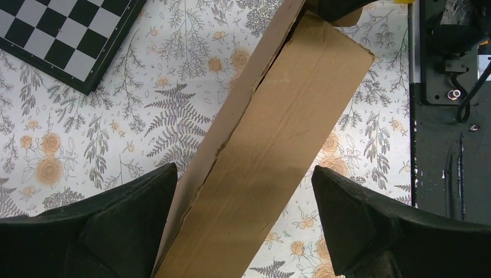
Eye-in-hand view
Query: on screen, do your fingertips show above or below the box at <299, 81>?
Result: below
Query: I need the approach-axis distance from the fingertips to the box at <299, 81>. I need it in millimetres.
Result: 55
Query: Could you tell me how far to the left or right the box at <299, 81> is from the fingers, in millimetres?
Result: 37 right
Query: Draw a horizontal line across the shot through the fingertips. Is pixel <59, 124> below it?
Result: no
